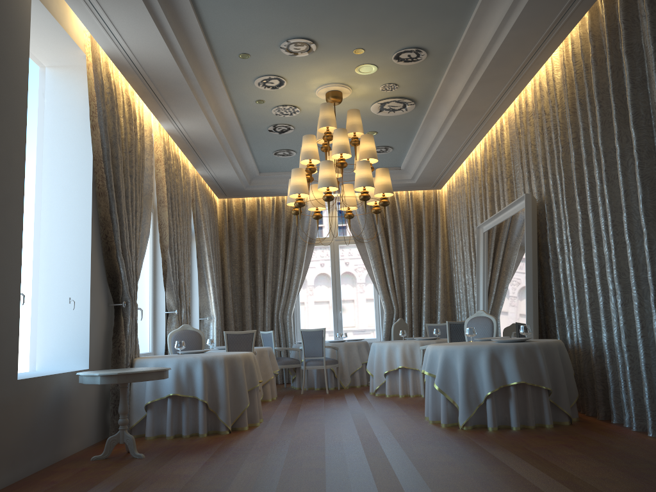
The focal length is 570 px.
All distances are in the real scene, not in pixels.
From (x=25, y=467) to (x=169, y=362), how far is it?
1.82 m

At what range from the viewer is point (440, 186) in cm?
1240

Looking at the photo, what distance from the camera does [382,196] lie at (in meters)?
7.60

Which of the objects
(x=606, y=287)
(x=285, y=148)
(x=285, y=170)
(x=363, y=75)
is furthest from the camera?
(x=285, y=170)

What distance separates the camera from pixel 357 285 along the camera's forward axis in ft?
63.0

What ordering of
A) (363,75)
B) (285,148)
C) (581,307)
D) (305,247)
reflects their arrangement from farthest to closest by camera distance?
(305,247) → (285,148) → (363,75) → (581,307)

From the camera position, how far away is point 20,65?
4.67m

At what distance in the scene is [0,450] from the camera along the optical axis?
4.15 meters

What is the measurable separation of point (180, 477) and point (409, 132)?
22.9ft

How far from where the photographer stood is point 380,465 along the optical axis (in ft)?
14.2

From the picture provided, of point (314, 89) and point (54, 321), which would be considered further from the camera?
point (314, 89)

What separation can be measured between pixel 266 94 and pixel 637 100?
465cm

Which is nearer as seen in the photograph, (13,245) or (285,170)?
(13,245)

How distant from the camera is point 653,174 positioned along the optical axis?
4.93 meters

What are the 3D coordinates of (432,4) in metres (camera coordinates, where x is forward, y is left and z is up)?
(5.87, -1.08, 2.49)

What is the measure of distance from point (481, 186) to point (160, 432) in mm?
6723

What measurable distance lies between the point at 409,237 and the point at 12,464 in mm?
9557

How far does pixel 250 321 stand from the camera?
12087 millimetres

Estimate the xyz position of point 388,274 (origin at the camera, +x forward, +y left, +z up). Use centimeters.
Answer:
(1227, -131, -62)

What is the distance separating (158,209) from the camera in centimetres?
844

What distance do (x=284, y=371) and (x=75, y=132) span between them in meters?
6.44

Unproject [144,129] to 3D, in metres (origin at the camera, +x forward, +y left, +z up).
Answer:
(7.91, 2.56, 1.62)

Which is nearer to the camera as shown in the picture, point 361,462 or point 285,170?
point 361,462
